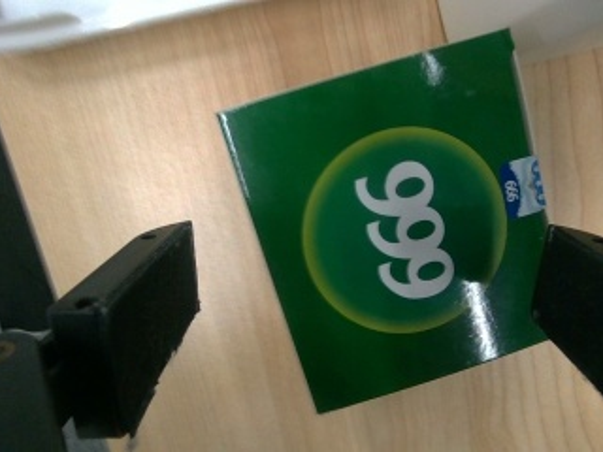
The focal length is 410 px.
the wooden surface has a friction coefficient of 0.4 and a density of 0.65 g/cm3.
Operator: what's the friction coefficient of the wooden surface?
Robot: the wooden surface's friction coefficient is 0.4.
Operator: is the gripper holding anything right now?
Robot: no, its jaws are open and it isn't holding anything.
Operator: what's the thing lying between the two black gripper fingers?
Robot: a green box with 999 on it
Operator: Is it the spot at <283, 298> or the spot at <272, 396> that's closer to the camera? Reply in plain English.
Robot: The spot at <283, 298>, I think.
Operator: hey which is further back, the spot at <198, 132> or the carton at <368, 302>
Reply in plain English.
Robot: The spot at <198, 132> is further away.
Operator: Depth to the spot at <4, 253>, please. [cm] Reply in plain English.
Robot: Approximately 22.0cm.
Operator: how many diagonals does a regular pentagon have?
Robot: a regular pentagon has five diagonals.
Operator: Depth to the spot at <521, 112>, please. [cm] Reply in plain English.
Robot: It's roughly 10.1cm from the lens.
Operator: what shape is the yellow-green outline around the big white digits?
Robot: a circle
